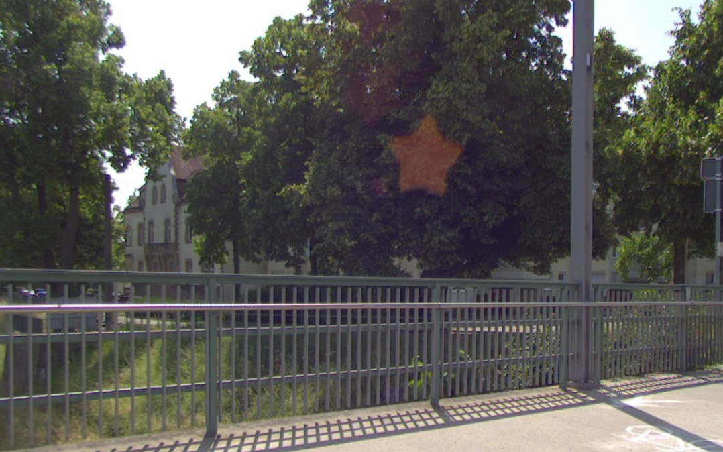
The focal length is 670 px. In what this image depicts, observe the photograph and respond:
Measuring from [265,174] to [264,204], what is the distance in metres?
5.72

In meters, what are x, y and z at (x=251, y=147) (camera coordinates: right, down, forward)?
(-4.56, -3.11, 28.19)

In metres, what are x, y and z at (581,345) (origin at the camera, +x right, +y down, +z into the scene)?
(2.78, 1.45, 8.21)

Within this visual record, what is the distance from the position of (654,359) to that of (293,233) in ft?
57.1

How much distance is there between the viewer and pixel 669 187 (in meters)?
15.6

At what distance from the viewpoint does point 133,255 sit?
219ft

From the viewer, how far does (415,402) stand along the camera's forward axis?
15018mm

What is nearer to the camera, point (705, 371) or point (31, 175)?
point (705, 371)

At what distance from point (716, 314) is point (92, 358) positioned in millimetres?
27854

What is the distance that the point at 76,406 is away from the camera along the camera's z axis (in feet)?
86.0

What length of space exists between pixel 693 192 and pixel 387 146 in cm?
787

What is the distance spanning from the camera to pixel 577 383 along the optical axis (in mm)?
8171

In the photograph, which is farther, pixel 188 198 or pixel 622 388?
pixel 188 198

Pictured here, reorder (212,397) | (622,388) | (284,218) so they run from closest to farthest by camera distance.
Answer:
(622,388), (212,397), (284,218)

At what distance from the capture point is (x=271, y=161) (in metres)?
27.7

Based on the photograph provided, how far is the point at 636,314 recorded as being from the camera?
954 centimetres

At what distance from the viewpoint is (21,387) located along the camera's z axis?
30325 mm

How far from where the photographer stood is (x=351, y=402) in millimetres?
16766

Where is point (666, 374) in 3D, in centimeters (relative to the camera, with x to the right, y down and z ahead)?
(436, 204, 925)

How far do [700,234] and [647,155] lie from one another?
4.10 meters

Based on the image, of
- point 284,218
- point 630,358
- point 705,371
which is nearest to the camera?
point 630,358

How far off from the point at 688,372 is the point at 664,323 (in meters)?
0.76
